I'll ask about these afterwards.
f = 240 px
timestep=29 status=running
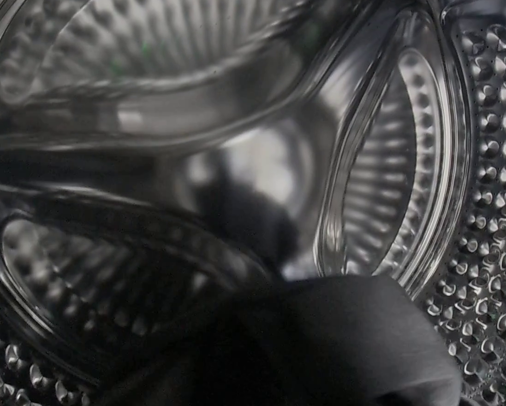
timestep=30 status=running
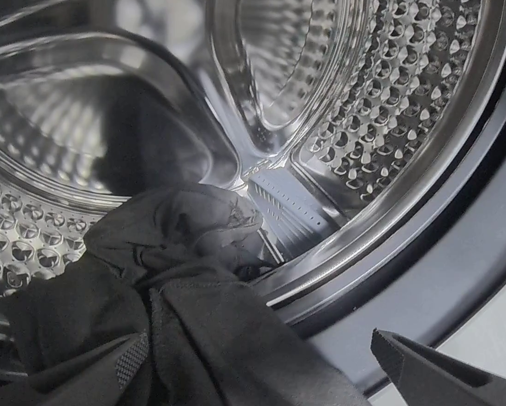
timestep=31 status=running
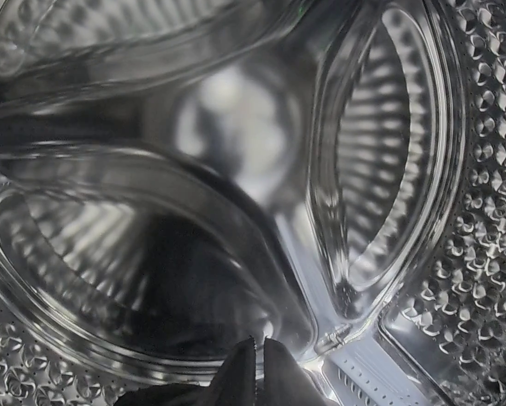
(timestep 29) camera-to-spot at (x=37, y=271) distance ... 15 cm
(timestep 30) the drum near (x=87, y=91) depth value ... 20 cm
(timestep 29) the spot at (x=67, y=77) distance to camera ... 13 cm
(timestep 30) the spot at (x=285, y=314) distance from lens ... 14 cm
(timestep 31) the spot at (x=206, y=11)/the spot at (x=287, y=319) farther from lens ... the spot at (x=287, y=319)
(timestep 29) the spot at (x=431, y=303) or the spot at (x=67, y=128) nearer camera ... the spot at (x=67, y=128)
